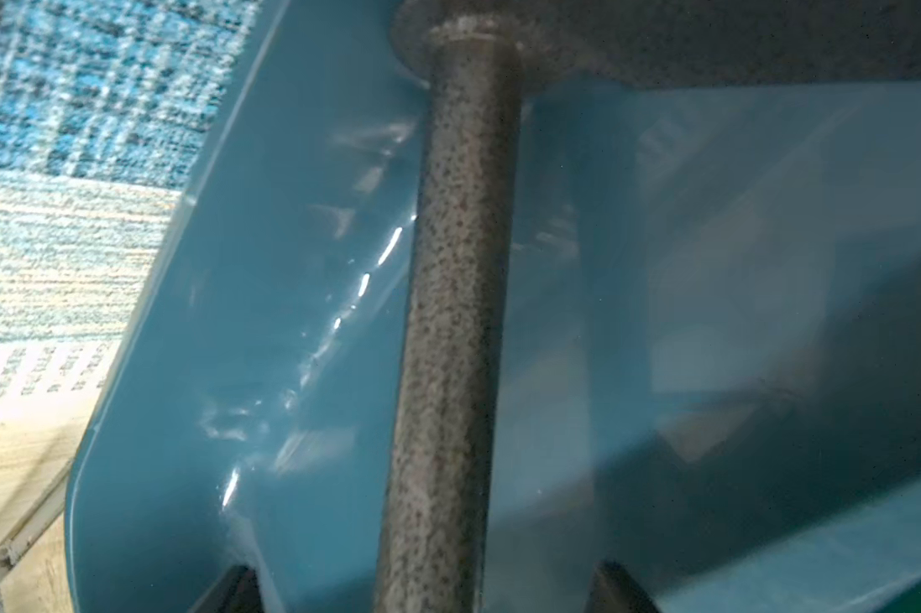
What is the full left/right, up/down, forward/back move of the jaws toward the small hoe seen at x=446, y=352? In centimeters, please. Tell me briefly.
Move the gripper 0.4 centimeters right, 2.5 centimeters up and 3.5 centimeters forward.

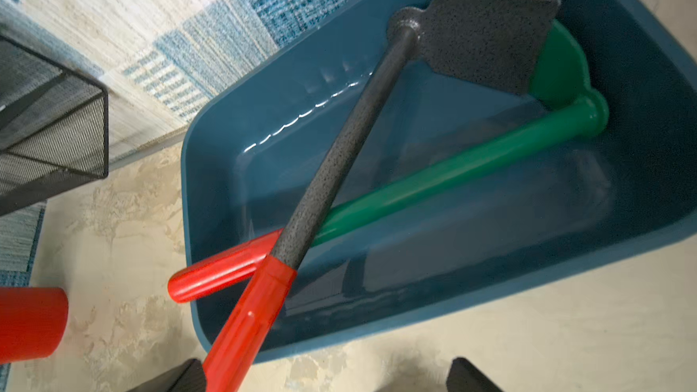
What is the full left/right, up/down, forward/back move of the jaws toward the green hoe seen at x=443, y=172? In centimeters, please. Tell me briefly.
Move the gripper 8.5 centimeters right, 3.3 centimeters up and 13.0 centimeters forward.

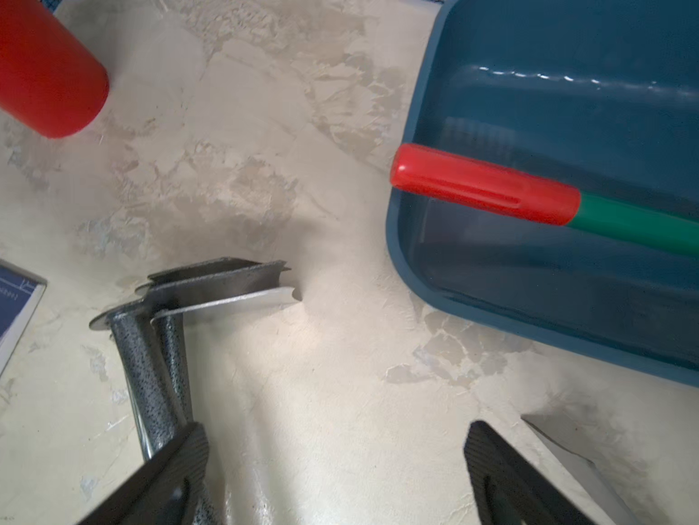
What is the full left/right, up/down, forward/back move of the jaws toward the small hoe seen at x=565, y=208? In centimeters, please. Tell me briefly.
Move the gripper 13.7 centimeters right, 3.7 centimeters up and 11.8 centimeters forward.

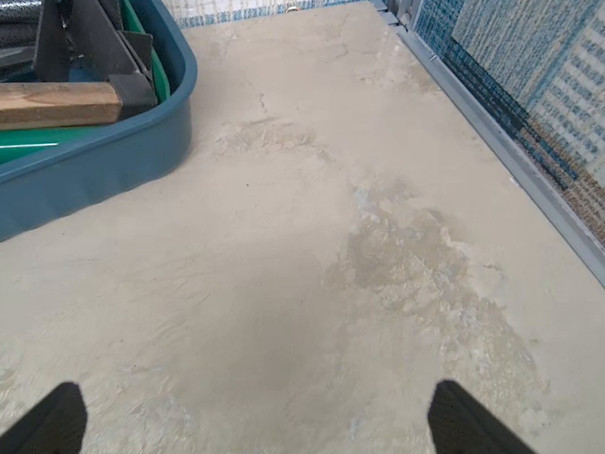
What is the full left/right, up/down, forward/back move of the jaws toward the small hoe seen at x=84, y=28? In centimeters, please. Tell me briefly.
Move the gripper 15.3 centimeters left, 6.0 centimeters up and 29.2 centimeters forward.

